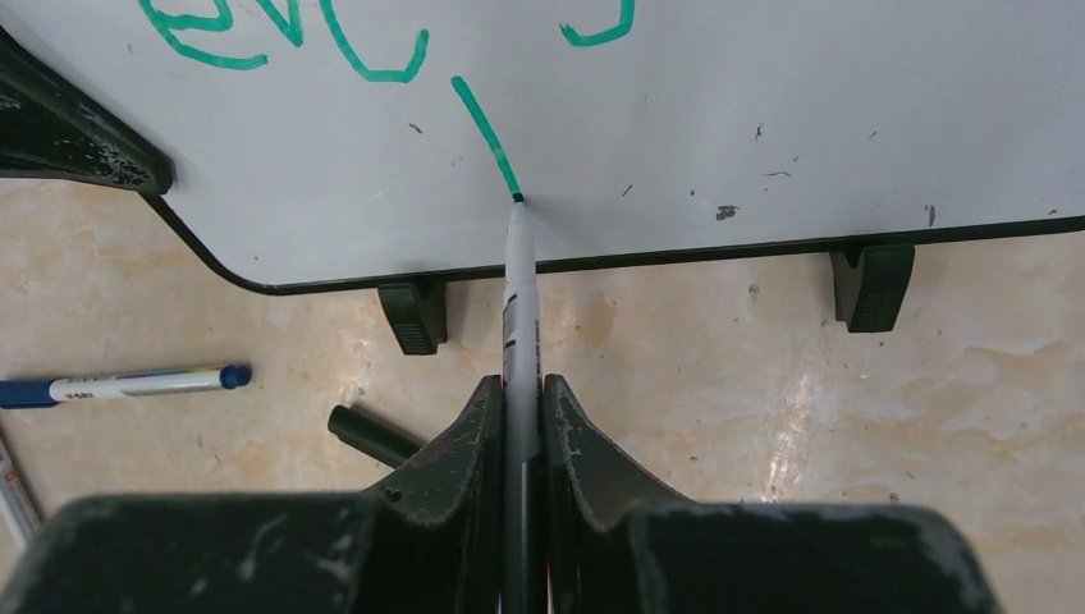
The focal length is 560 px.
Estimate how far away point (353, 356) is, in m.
0.229
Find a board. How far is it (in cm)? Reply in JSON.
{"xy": [699, 127], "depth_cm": 14.7}
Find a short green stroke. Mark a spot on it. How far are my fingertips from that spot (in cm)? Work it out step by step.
Where the fingertips would meet: pixel (527, 387), depth: about 14.9 cm
Short green stroke: pixel (461, 88), depth: about 14.4 cm
Forward = object depth - fingertip depth = 14.4 - 14.9 = -0.5 cm
Right of the fingertips: about -1.7 cm
Down from the fingertips: about -7.8 cm
Total distance = sqrt(forward^2 + right^2 + down^2) = sqrt((-0.5)^2 + (-1.7)^2 + (-7.8)^2) = 8.0 cm
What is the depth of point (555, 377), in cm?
13.3
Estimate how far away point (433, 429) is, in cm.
22.1
